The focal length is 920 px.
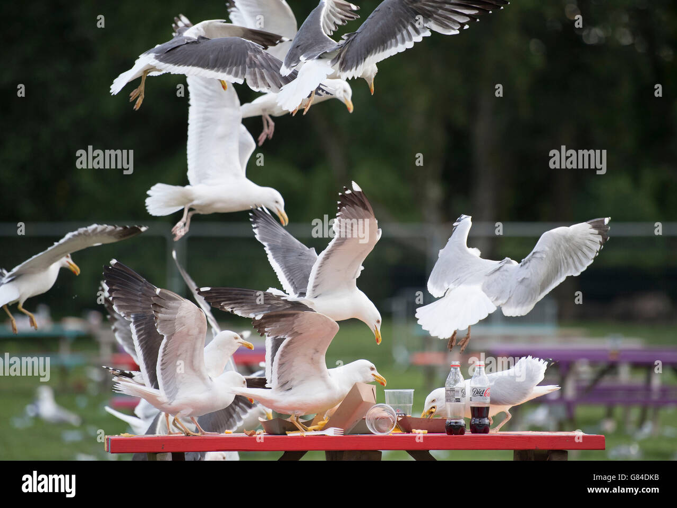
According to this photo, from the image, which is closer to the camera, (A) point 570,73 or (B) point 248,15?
(B) point 248,15

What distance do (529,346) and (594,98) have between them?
1472 cm

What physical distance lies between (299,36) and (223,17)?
51.7 feet

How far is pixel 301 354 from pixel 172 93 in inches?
782

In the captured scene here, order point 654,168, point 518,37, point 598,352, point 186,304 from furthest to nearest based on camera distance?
point 654,168
point 518,37
point 598,352
point 186,304

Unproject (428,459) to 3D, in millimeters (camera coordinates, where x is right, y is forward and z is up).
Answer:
(430, 4394, -977)

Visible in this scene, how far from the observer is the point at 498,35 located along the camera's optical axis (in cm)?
2071

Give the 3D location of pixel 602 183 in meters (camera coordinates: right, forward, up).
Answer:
(7.55, 26.34, 2.01)

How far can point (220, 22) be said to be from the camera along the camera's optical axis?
5.57 m

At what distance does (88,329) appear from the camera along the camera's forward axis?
48.7ft

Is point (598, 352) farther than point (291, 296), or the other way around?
point (598, 352)

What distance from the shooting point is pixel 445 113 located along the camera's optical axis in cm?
2279

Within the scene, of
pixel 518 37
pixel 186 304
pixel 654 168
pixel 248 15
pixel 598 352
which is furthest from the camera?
pixel 654 168

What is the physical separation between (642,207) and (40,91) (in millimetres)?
15945

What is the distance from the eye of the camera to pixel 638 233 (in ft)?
51.3

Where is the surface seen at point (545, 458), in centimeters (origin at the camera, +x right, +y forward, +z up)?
(97, 434, -96)

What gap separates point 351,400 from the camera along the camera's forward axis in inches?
174

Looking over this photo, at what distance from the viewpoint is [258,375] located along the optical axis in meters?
5.47

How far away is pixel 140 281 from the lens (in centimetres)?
462

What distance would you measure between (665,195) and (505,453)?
17.3 m

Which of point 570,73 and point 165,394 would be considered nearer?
point 165,394

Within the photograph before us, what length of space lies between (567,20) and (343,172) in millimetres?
7065

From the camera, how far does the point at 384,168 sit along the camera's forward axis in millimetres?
22326
